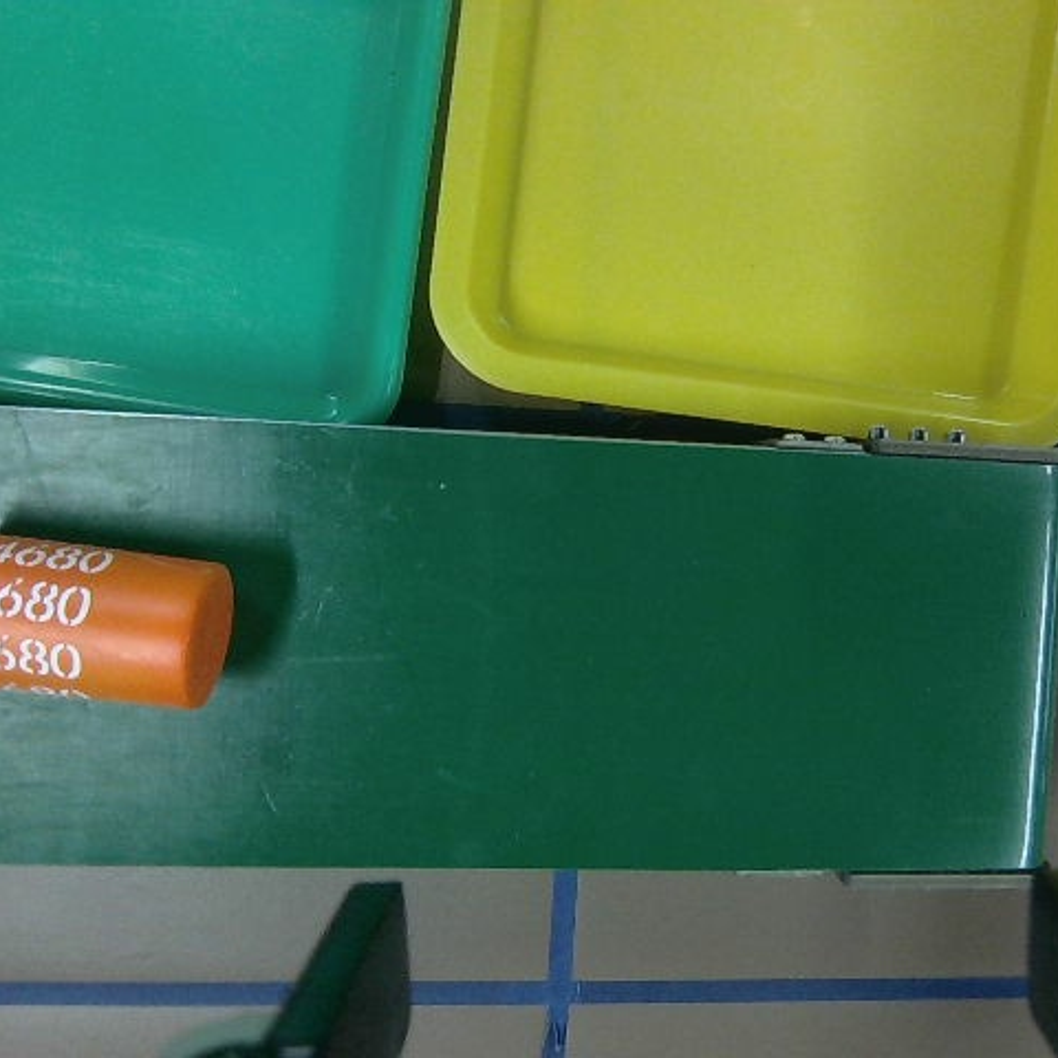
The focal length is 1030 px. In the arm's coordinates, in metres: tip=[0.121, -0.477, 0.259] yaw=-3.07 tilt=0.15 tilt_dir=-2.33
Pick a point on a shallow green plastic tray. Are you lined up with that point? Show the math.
Shallow green plastic tray: pixel (177, 186)
Where the gripper would land: (608, 694)
Offset right in the picture ~ -0.156 m
Offset up in the picture ~ 0.190 m
Picture right, in the arm's axes = (cos(yaw), sin(yaw)) = (cos(-3.07), sin(-3.07)) = (-0.997, -0.072)
Picture up, in the arm's axes = (-sin(yaw), cos(yaw)) = (0.072, -0.997)
Move = offset right * picture right + offset up * picture up = -0.156 * (-0.997, -0.072) + 0.190 * (0.072, -0.997) = (0.169, -0.178) m
Target = tip + move = (0.121, -0.477) + (0.169, -0.178) = (0.290, -0.655) m
Distance to move = sqrt(0.169**2 + (-0.178)**2) = 0.245 m
Lined up (within 0.02 m)? 0.245 >= 0.02, so no
